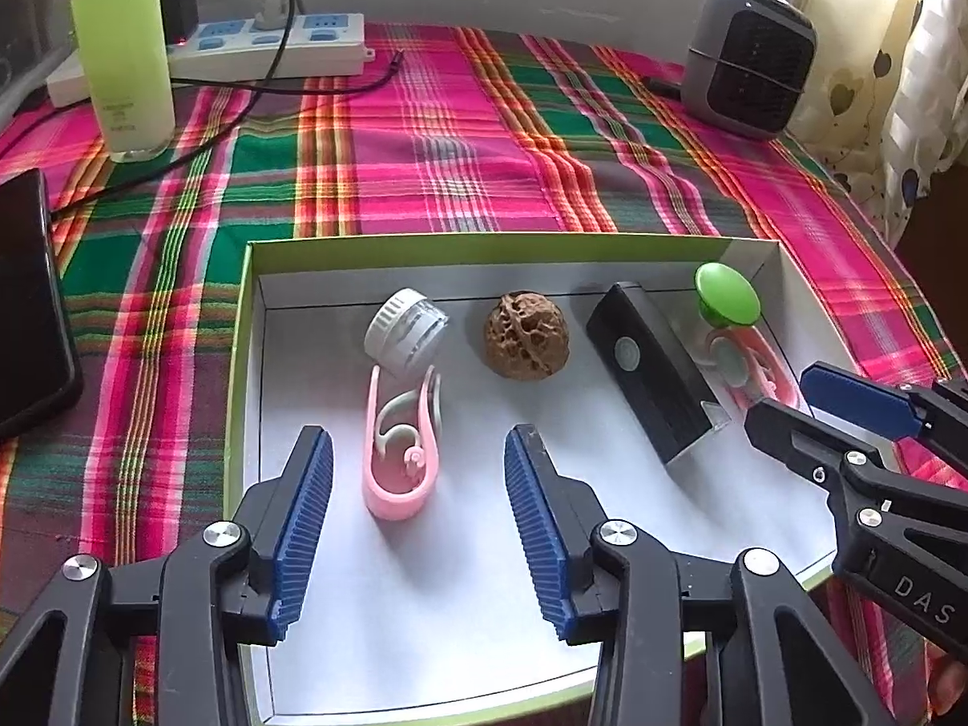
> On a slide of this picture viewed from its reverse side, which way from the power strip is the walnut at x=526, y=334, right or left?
left
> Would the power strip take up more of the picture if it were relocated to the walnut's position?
yes
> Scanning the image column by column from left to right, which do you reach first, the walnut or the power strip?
the power strip
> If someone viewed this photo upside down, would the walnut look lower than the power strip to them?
no
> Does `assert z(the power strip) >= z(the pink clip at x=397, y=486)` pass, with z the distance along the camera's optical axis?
yes
